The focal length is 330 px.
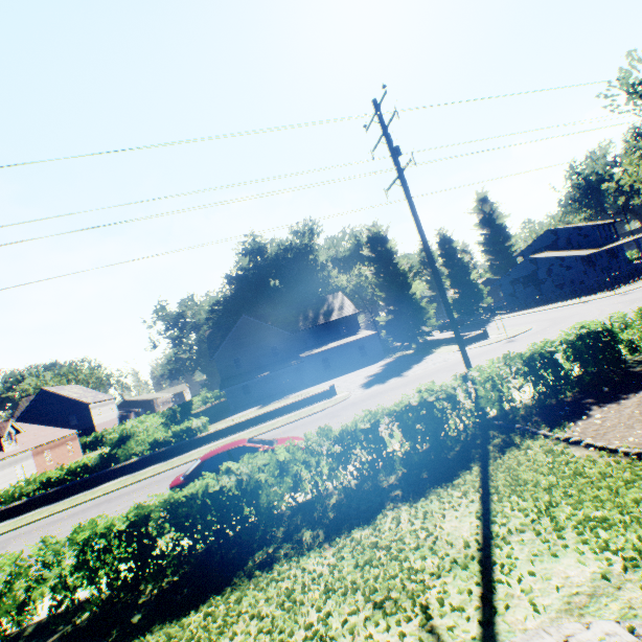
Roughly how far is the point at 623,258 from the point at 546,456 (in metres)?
62.9

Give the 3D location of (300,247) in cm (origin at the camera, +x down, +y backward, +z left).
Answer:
(-1299, -5956, 357)

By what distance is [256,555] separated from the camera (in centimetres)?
739

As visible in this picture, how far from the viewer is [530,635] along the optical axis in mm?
3851

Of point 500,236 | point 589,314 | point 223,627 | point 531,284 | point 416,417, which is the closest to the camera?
point 223,627

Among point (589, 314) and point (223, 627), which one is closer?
point (223, 627)

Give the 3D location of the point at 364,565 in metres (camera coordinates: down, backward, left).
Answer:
(4.42, -5.97, -0.79)

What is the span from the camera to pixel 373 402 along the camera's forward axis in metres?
19.1

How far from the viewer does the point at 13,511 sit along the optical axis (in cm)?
2035

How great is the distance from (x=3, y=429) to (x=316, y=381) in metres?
32.1

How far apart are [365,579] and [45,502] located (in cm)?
2435

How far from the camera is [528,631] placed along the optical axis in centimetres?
391

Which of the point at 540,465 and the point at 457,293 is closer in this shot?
the point at 540,465

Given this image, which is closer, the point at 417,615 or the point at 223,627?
the point at 417,615

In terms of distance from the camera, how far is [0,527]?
61.1 feet

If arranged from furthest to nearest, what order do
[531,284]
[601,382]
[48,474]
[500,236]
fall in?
[500,236] > [531,284] > [48,474] > [601,382]

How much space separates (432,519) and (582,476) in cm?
300

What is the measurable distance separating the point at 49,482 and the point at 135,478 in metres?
6.84

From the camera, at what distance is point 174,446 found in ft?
74.4

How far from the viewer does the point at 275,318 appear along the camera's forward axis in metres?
48.9

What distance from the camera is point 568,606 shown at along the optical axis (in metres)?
4.03

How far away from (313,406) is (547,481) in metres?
18.5

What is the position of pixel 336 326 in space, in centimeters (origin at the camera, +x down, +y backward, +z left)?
(87, -4712, -217)
